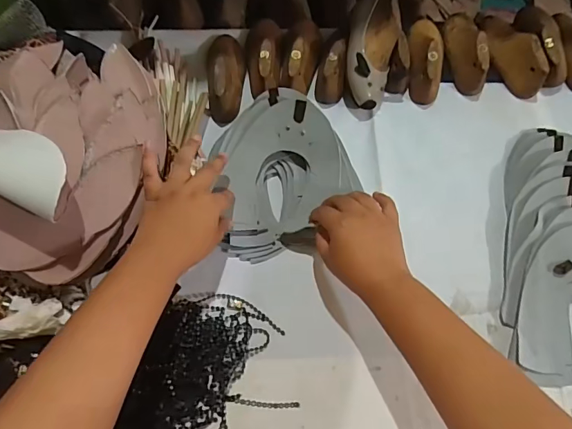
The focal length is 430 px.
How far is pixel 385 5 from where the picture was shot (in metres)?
0.544

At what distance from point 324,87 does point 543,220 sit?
30.7 cm

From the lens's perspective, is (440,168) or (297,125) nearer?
(297,125)

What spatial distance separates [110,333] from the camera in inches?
11.75

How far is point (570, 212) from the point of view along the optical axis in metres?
0.491

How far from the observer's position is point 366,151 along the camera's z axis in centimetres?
54.9

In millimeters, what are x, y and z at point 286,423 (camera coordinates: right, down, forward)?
(0, 208, 425)

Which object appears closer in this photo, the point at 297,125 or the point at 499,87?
the point at 297,125

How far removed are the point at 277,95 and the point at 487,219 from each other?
0.297 m

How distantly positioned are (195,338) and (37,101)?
0.272 meters

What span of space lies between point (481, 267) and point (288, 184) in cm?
24.7

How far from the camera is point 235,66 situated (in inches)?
22.47

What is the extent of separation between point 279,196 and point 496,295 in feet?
0.896

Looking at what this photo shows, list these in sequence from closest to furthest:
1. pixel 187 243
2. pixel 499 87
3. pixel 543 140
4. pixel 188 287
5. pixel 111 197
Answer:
pixel 187 243 → pixel 111 197 → pixel 188 287 → pixel 543 140 → pixel 499 87

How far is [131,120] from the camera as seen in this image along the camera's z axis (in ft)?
1.376

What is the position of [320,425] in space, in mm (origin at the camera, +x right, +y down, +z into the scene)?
(34, 210, 425)

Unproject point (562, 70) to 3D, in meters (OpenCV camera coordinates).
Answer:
(0.370, -0.193, 0.573)

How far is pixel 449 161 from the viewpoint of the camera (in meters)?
0.556

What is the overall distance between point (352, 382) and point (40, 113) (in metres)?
0.403

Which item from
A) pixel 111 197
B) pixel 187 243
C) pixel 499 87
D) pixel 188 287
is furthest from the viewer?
pixel 499 87

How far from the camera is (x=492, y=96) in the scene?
59.9cm

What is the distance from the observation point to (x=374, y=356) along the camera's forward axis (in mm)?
452

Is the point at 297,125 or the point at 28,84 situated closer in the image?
the point at 28,84
